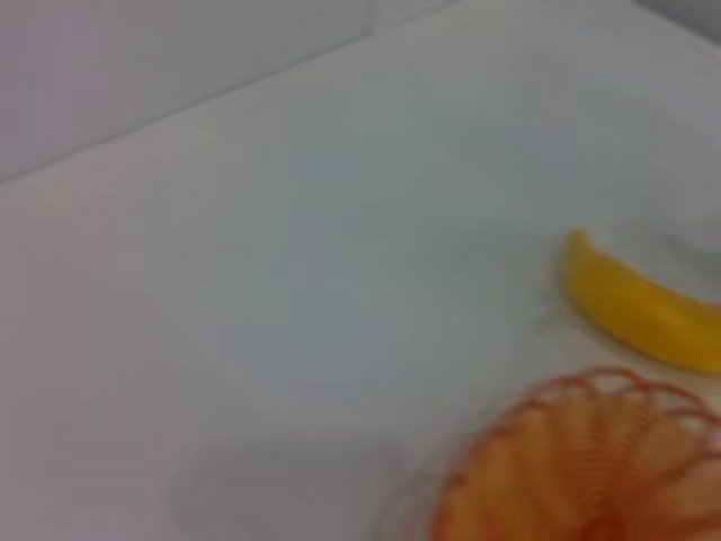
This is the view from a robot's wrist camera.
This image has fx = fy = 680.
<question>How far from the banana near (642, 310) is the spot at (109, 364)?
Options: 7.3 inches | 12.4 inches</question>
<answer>12.4 inches</answer>
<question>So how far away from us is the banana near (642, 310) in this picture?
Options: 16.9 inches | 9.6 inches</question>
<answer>16.9 inches</answer>
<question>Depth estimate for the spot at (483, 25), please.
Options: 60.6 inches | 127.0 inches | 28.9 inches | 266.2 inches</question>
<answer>28.9 inches</answer>
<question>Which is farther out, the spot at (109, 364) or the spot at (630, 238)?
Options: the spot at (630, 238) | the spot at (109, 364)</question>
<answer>the spot at (630, 238)</answer>
